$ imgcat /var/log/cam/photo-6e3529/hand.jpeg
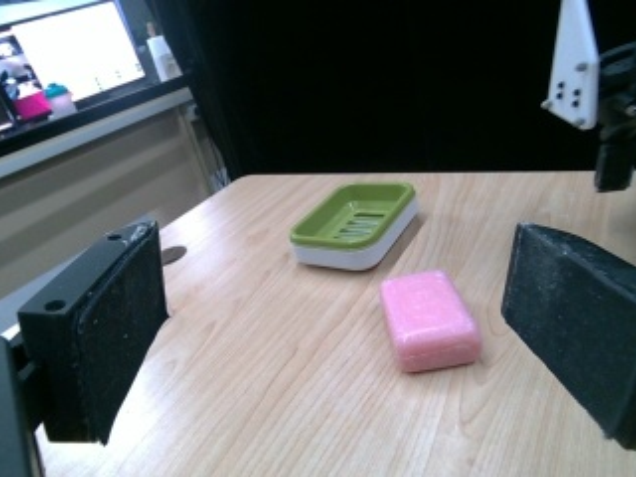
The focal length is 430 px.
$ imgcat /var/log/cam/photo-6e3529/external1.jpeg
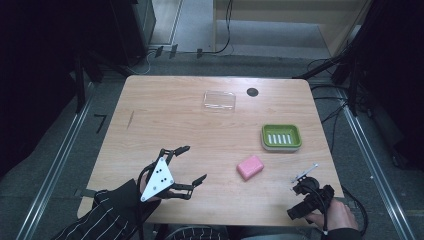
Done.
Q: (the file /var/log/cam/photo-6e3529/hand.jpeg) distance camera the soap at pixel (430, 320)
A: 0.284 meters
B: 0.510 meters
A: A: 0.284 meters
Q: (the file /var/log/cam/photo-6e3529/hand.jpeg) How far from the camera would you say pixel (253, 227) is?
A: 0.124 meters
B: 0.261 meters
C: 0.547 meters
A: C: 0.547 meters
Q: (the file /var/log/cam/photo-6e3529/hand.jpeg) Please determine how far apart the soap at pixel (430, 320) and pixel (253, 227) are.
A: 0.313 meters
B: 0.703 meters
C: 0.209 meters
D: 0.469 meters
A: A: 0.313 meters
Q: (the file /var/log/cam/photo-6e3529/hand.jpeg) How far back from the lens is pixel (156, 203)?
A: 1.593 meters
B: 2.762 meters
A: A: 1.593 meters
